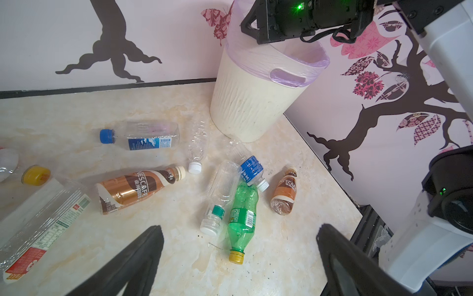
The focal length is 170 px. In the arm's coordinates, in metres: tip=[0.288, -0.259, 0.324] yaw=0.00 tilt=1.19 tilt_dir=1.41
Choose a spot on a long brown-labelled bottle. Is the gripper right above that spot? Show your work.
Long brown-labelled bottle: at (137, 190)
Where the gripper would land: (177, 272)
Gap right in the picture ≈ -0.105 m
Gap up in the picture ≈ 0.113 m
Picture right, in the arm's axes = (cos(yaw), sin(yaw)) = (cos(0.00), sin(0.00)) = (1.000, 0.000)
Picture up, in the arm's axes = (-sin(yaw), cos(yaw)) = (0.000, 1.000)
Move = gap right × picture right + gap up × picture up = -0.105 × (1.000, 0.000) + 0.113 × (0.000, 1.000) = (-0.105, 0.113) m
New position = tip + move = (0.288, -0.259) + (-0.105, 0.113) = (0.183, -0.146) m
Distance to move = √((-0.105)² + 0.113²) = 0.154 m
Lined up (within 0.02 m)? 0.154 ≥ 0.02, so no
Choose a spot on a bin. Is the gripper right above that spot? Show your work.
Bin: at (246, 101)
Where the gripper would land: (177, 272)
Gap right in the picture ≈ 0.079 m
Gap up in the picture ≈ 0.326 m
Picture right, in the arm's axes = (cos(yaw), sin(yaw)) = (cos(0.00), sin(0.00)) = (1.000, 0.000)
Picture up, in the arm's axes = (-sin(yaw), cos(yaw)) = (0.000, 1.000)
Move = gap right × picture right + gap up × picture up = 0.079 × (1.000, 0.000) + 0.326 × (0.000, 1.000) = (0.079, 0.326) m
New position = tip + move = (0.288, -0.259) + (0.079, 0.326) = (0.367, 0.067) m
Distance to move = √(0.079² + 0.326²) = 0.335 m
Lined up (within 0.02 m)? 0.335 ≥ 0.02, so no
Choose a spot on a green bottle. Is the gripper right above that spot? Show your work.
Green bottle: at (243, 212)
Where the gripper would land: (177, 272)
Gap right in the picture ≈ 0.115 m
Gap up in the picture ≈ 0.102 m
Picture right, in the arm's axes = (cos(yaw), sin(yaw)) = (cos(0.00), sin(0.00)) = (1.000, 0.000)
Picture up, in the arm's axes = (-sin(yaw), cos(yaw)) = (0.000, 1.000)
Move = gap right × picture right + gap up × picture up = 0.115 × (1.000, 0.000) + 0.102 × (0.000, 1.000) = (0.115, 0.102) m
New position = tip + move = (0.288, -0.259) + (0.115, 0.102) = (0.403, -0.157) m
Distance to move = √(0.115² + 0.102²) = 0.154 m
Lined up (within 0.02 m)? 0.154 ≥ 0.02, so no
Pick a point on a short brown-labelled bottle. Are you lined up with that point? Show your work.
Short brown-labelled bottle: at (284, 192)
Where the gripper would land: (177, 272)
Gap right in the picture ≈ 0.239 m
Gap up in the picture ≈ 0.168 m
Picture right, in the arm's axes = (cos(yaw), sin(yaw)) = (cos(0.00), sin(0.00)) = (1.000, 0.000)
Picture up, in the arm's axes = (-sin(yaw), cos(yaw)) = (0.000, 1.000)
Move = gap right × picture right + gap up × picture up = 0.239 × (1.000, 0.000) + 0.168 × (0.000, 1.000) = (0.239, 0.168) m
New position = tip + move = (0.288, -0.259) + (0.239, 0.168) = (0.527, -0.091) m
Distance to move = √(0.239² + 0.168²) = 0.292 m
Lined up (within 0.02 m)? 0.292 ≥ 0.02, so no
